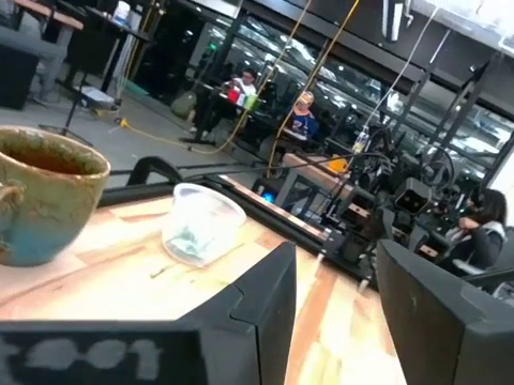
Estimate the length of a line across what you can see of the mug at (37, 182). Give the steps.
Actual span ≈ 13.6 cm
Opposite edges: (17, 265), (50, 134)
Span in the image = √((50 − 17)² + (265 − 134)²) = 135 px
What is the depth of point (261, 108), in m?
4.527
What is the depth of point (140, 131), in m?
3.946
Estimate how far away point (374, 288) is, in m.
0.751
